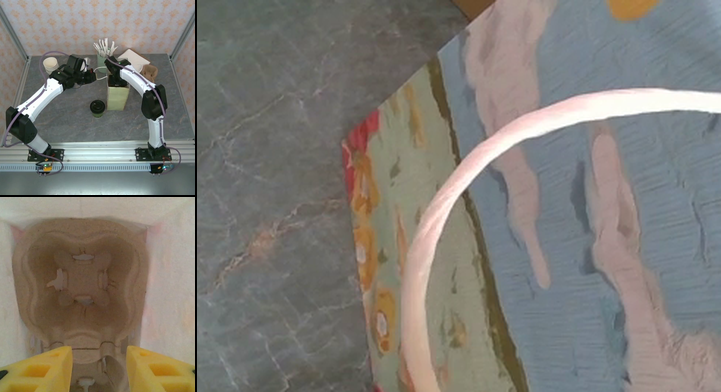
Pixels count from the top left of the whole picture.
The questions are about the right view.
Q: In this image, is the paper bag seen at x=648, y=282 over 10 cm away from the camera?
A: Yes.
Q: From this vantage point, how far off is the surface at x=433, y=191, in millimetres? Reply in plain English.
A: The z-distance from the camera to the surface at x=433, y=191 is 258 mm.
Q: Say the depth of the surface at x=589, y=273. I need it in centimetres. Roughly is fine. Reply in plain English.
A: From where the picture was taken, the surface at x=589, y=273 is about 17 cm away.
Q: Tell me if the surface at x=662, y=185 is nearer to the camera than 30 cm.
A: Yes.
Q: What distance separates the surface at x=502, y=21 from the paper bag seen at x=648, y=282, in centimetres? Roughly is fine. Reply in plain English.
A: In the real scene, the surface at x=502, y=21 and the paper bag seen at x=648, y=282 are separated by 10 cm, point to point.
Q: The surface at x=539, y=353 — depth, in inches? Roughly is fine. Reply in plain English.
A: The surface at x=539, y=353 sits 8 in from the camera.
